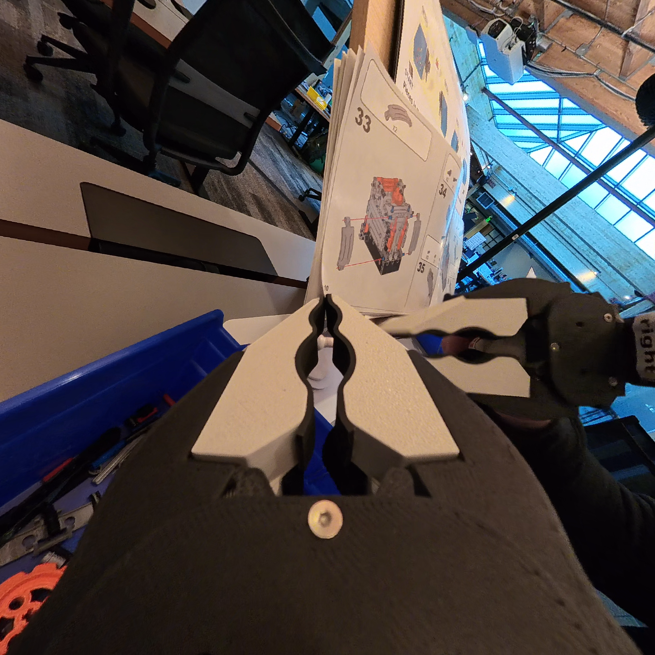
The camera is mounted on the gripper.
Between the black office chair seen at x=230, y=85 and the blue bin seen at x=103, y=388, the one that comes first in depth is the blue bin.
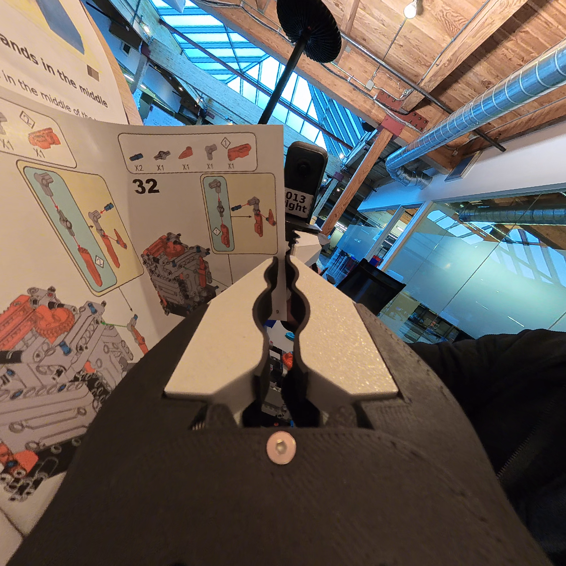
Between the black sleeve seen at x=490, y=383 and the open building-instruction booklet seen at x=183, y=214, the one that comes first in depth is the open building-instruction booklet.
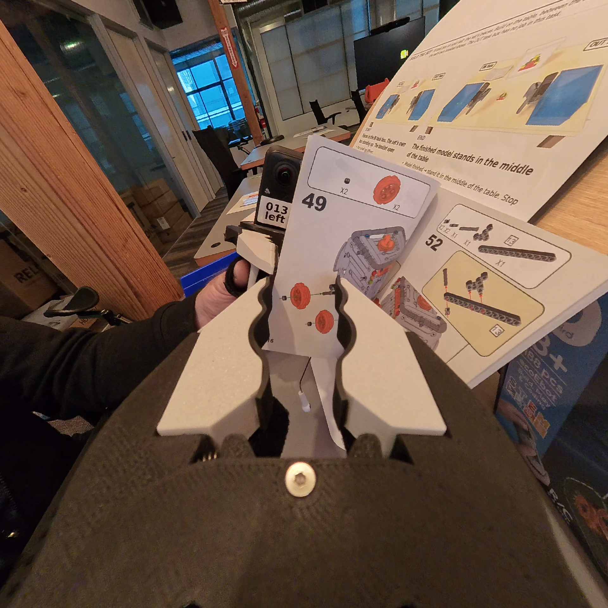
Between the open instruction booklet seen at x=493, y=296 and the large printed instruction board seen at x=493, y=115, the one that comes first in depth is the open instruction booklet.
